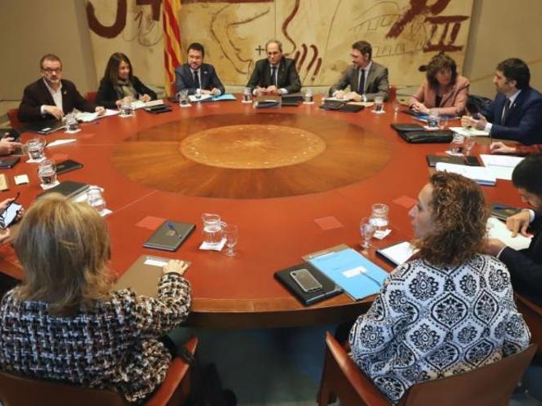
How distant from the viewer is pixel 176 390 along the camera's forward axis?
1.63 metres

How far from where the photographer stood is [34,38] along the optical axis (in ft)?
22.9

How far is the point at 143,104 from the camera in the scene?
14.8ft

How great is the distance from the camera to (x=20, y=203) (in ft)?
8.32

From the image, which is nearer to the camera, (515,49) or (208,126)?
(208,126)

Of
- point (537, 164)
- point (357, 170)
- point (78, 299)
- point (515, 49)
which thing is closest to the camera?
point (78, 299)

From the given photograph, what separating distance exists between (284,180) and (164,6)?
4182mm

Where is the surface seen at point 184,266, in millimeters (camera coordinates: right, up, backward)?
(-352, -257, -1928)

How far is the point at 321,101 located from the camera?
15.6 ft

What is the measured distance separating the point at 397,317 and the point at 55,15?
6995 millimetres

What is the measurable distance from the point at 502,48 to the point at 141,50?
16.5 ft

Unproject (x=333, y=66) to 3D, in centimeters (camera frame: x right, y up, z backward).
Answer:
(88, 193, -671)

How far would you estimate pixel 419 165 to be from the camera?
3.06 meters

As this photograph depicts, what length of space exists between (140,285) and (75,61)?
6.05 metres

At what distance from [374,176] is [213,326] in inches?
60.7

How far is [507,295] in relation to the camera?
1.48 meters

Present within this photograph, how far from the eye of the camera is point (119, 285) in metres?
1.84

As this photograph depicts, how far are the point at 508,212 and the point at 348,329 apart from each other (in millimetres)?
1066

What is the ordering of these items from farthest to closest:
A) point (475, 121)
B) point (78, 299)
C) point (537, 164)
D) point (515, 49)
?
point (515, 49)
point (475, 121)
point (537, 164)
point (78, 299)

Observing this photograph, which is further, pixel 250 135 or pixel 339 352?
pixel 250 135

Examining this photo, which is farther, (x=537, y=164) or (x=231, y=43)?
(x=231, y=43)

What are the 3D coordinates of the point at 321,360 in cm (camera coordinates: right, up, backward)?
(27, -85, -257)

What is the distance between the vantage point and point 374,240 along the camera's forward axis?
7.13ft
